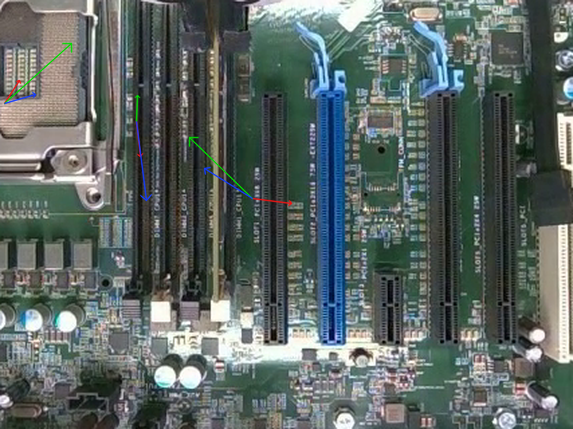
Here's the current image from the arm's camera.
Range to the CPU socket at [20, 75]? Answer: Around 191 mm
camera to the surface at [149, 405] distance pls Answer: Around 196 mm
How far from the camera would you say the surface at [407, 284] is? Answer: Around 198 mm
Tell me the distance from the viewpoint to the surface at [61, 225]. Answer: Around 194 mm
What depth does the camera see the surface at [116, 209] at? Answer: Around 194 mm
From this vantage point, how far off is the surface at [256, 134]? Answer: Around 196 mm
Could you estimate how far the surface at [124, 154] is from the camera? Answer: Around 194 mm
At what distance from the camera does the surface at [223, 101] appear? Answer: Around 193 mm
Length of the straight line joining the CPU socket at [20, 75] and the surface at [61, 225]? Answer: Around 58 mm
